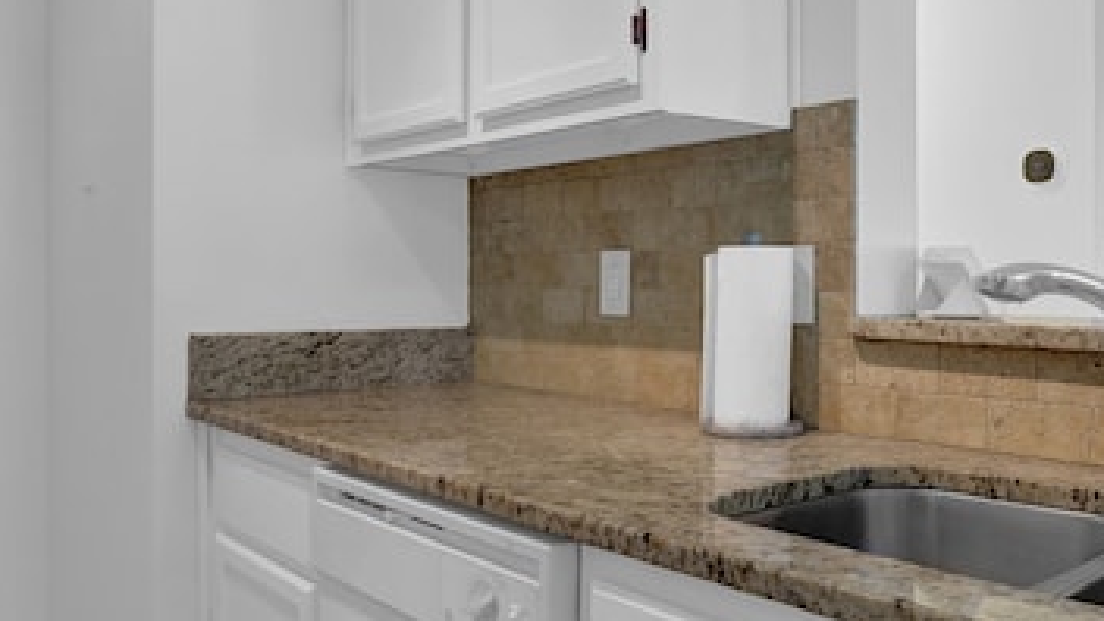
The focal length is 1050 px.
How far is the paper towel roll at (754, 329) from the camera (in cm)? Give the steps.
Opposite edges: (749, 245), (748, 436)
Physical span ~ 29.8 cm
Span in pixels = sqrt((749 - 748)**2 + (436 - 245)**2) = 191 px
Depth = focal length * physical span / span in pixels = 1050 * 29.8 / 191 = 163.8 cm
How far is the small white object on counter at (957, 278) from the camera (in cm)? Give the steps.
Opposite edges: (953, 246), (953, 319)
Physical span ~ 11.8 cm
Span in pixels = 319 - 246 = 73 px
Depth = focal length * physical span / span in pixels = 1050 * 11.8 / 73 = 169.7 cm
